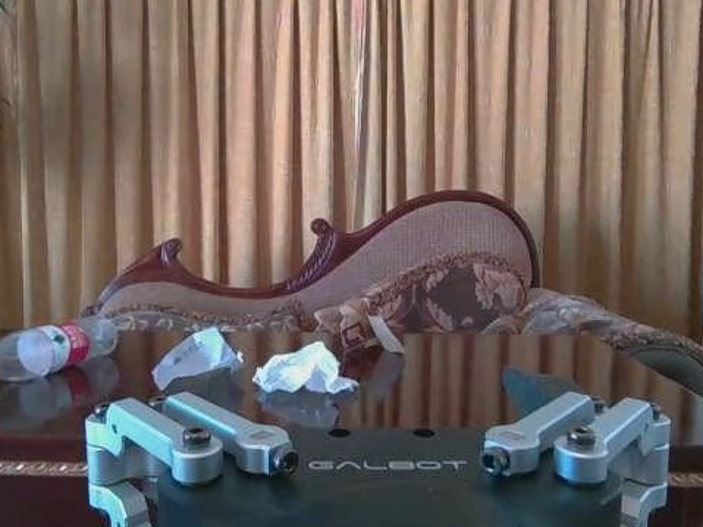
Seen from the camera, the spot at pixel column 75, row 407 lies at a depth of 0.62 m.
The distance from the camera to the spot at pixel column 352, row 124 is 2.63 m.
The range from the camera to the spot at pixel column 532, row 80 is 2.64 m.
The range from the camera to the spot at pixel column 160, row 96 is 2.63 m.
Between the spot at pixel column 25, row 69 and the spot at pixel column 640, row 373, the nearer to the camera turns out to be the spot at pixel column 640, row 373.
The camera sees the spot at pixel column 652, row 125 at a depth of 2.68 m.
